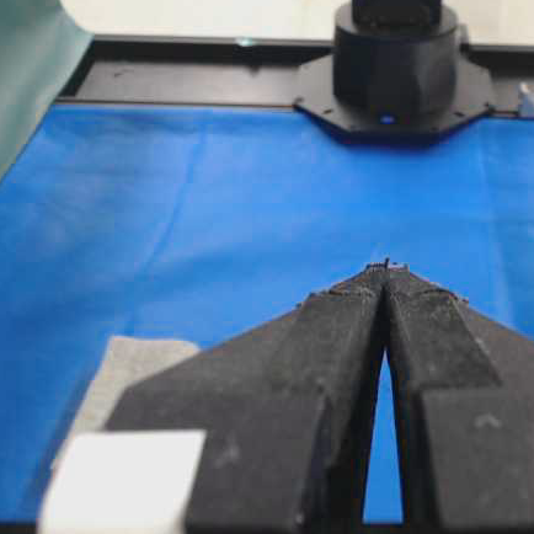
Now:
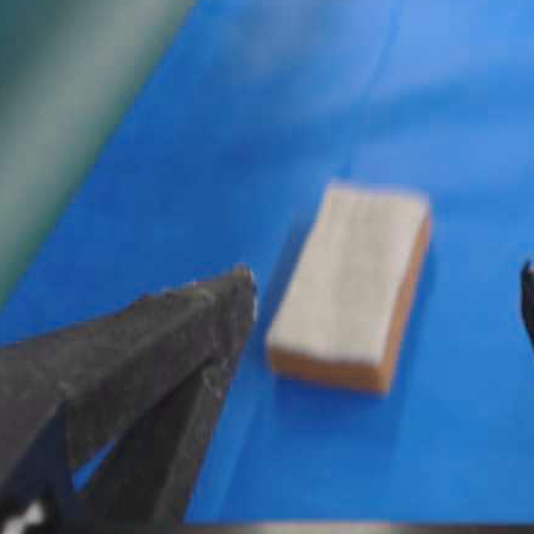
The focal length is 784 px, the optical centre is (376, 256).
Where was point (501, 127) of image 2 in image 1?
[267, 290]
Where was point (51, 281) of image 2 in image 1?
out of view
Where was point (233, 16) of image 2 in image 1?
[31, 200]
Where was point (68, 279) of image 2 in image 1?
out of view
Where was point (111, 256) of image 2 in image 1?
out of view
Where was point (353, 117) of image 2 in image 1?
[139, 284]
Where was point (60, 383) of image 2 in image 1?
on the gripper
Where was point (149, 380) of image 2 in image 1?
on the gripper
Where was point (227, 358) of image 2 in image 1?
on the gripper
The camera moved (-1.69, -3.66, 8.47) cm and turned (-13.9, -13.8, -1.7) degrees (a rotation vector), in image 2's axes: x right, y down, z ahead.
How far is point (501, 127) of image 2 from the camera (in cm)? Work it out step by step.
Same point in image 1: (267, 290)
Lens distortion: small
With the camera's turn undone = (267, 290) rotated by (13.9, 13.8, 1.7) degrees = (459, 97)
Parallax in x = 459 - 501 = -42 px
Pixels from centre = 459 - 376 = 83 px
Depth = (focal length * move right - pixels from centre * move ahead) / parallax = (784 * (-1.69) - 83 * 8.47) / (-42) = (-1324.96 - 703.01) / (-42) = -2027.97 / (-42) = 48.3 cm
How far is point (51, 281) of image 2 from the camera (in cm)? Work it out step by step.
Same point in image 1: out of view, so can't triangulate
Depth ~ 43.8 cm
